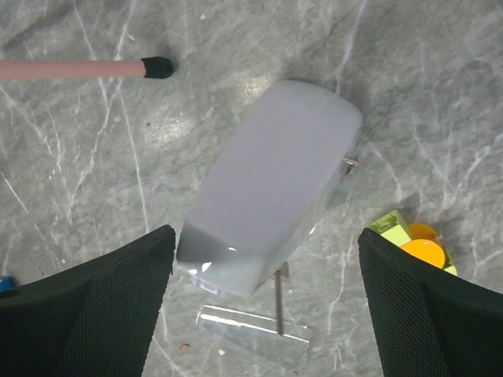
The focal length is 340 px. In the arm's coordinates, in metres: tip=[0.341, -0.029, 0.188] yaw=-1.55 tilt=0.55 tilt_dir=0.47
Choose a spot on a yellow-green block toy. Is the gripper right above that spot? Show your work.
Yellow-green block toy: at (391, 227)
Spot straight below the gripper: (274, 215)
Offset right in the image ≈ 0.067 m
Offset up in the image ≈ -0.070 m
Image right, in the arm's axes = (cos(yaw), sin(yaw)) = (cos(-1.55), sin(-1.55)) = (0.021, -1.000)
Image up, in the arm's axes = (-sin(yaw), cos(yaw)) = (1.000, 0.021)
Move = offset right × image right + offset up × image up = 0.067 × (0.021, -1.000) + (-0.070) × (1.000, 0.021) = (-0.069, -0.068) m
Goal = tip + move = (0.341, -0.029) + (-0.069, -0.068) = (0.272, -0.097) m
Distance to move = √((-0.069)² + (-0.068)²) = 0.097 m
Lined up (within 0.02 m)? 0.097 ≥ 0.02, so no
